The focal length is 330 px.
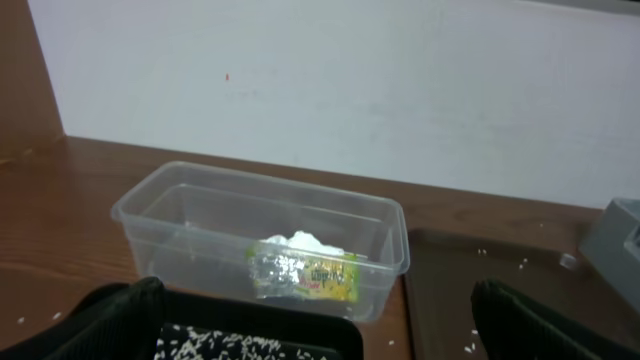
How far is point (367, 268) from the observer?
0.318 m

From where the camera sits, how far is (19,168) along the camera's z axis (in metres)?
0.560

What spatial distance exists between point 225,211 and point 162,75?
0.329 meters

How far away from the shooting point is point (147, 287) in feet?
0.280

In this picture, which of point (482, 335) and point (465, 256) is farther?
point (465, 256)

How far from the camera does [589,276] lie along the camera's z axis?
489 millimetres

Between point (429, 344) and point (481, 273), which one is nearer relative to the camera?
point (429, 344)

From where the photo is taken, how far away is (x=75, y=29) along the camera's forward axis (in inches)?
22.83

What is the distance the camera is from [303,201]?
1.447ft

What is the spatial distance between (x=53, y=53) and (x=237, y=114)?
0.356 m

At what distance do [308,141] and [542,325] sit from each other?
23.73 inches

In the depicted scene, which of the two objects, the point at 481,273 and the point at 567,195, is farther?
the point at 567,195

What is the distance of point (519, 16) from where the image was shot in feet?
1.737

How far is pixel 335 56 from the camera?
0.576 m

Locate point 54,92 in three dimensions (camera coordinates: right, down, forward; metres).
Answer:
(-0.533, -0.174, 0.638)

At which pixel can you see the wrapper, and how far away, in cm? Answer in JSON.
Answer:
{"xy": [305, 277], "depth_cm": 34.3}

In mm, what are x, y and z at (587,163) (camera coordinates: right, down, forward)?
(531, -34, 644)

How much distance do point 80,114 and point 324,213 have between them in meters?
0.571
